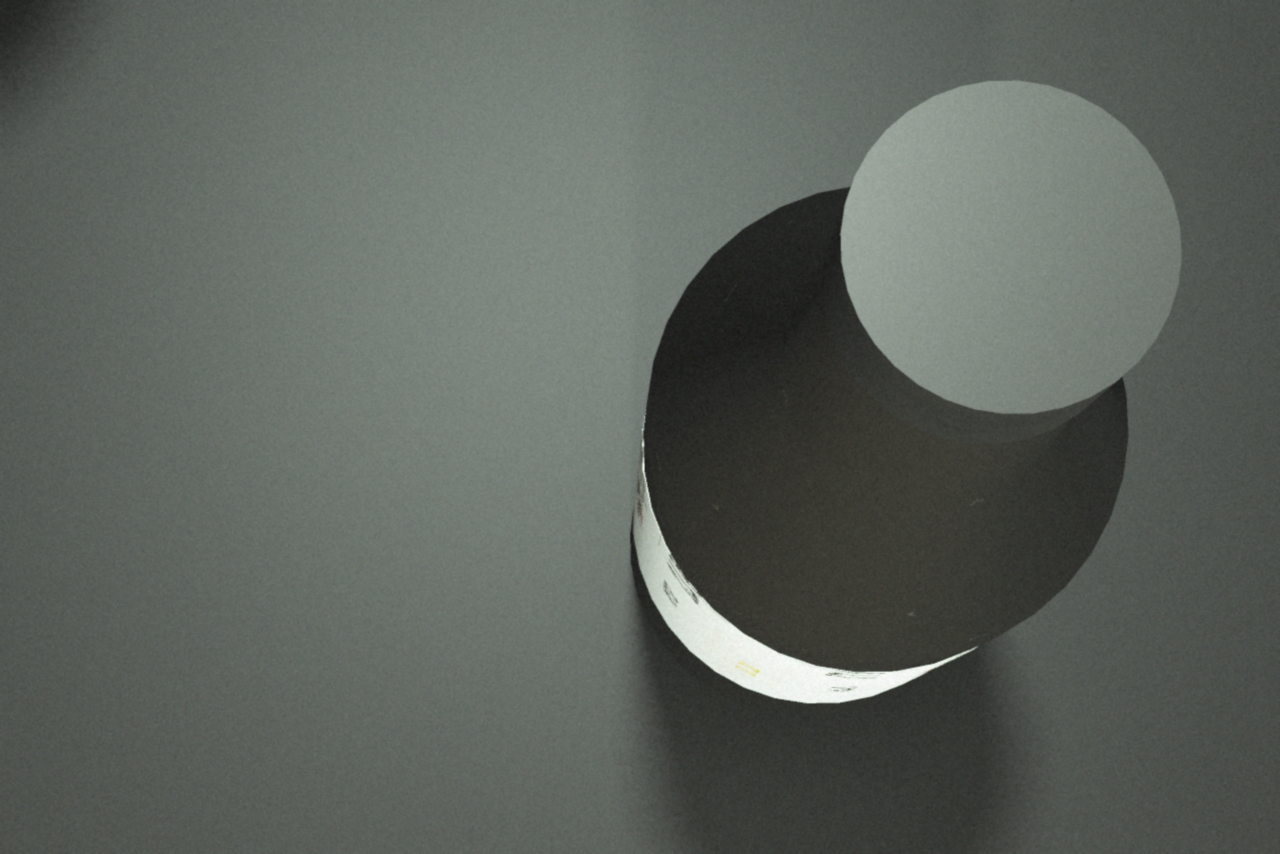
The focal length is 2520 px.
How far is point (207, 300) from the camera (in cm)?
45.4
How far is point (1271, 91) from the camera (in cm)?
46.4
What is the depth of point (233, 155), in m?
0.458
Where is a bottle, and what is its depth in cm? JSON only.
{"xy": [902, 401], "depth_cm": 22.8}
